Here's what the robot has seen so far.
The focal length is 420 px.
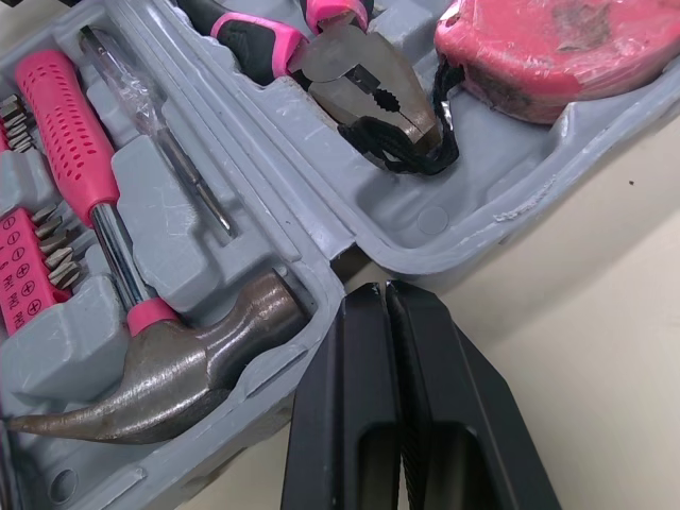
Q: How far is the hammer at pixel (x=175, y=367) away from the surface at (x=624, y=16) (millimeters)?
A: 132 millimetres.
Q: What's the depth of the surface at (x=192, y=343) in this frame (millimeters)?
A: 100 millimetres.
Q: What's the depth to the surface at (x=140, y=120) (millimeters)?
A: 145 millimetres.
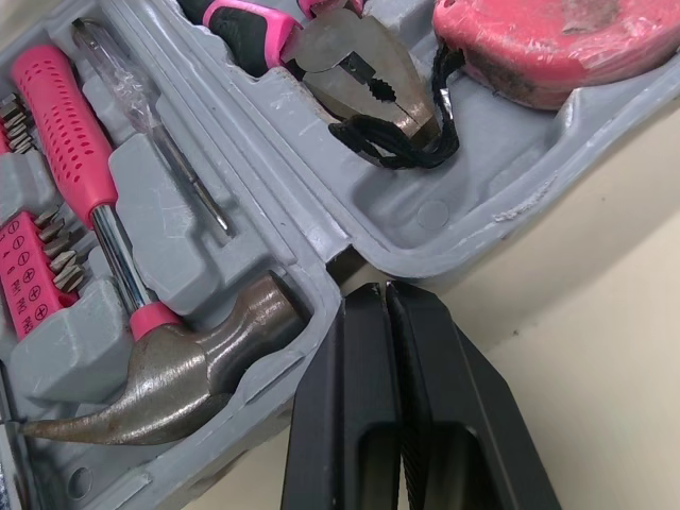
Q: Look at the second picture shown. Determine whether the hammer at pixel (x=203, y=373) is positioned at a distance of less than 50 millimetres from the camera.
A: No.
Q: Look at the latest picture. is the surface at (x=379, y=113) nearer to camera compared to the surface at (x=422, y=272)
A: No.
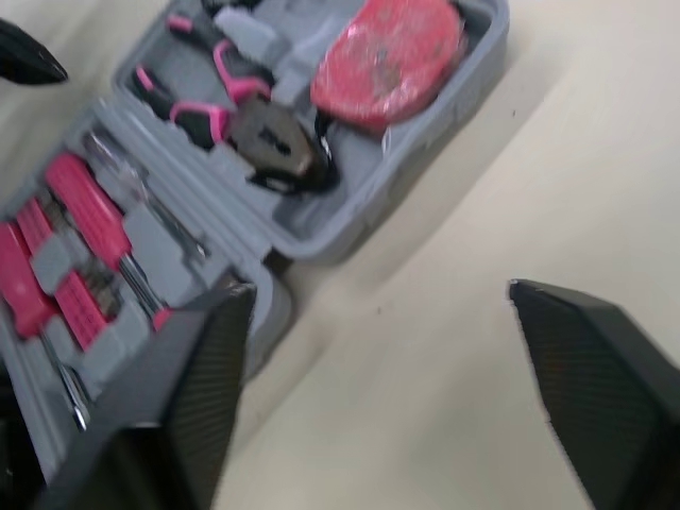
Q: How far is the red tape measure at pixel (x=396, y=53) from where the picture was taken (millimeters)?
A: 152 millimetres.
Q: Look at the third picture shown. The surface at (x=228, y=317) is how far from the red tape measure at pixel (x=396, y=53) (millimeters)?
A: 118 millimetres.
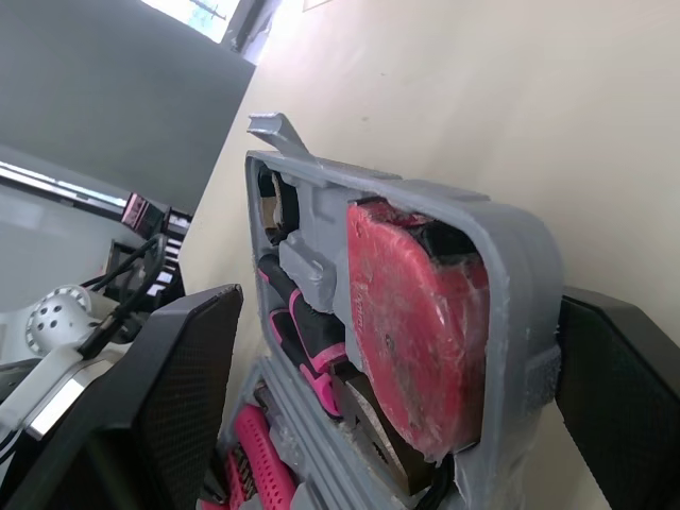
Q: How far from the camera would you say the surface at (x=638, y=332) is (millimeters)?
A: 66 millimetres.
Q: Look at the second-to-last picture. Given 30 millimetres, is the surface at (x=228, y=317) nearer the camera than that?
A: No.
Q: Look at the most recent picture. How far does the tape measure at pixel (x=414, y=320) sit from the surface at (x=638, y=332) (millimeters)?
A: 38 millimetres.
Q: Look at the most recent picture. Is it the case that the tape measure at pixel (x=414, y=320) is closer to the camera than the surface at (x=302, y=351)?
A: Yes.
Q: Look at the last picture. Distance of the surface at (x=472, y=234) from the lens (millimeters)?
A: 70 millimetres.
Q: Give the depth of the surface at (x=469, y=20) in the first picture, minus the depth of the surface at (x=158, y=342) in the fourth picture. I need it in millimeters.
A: 45 millimetres.
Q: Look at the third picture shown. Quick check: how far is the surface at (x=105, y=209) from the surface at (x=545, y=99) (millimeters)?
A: 203 millimetres.
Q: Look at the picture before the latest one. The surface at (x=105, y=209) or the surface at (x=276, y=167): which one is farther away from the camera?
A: The surface at (x=105, y=209).
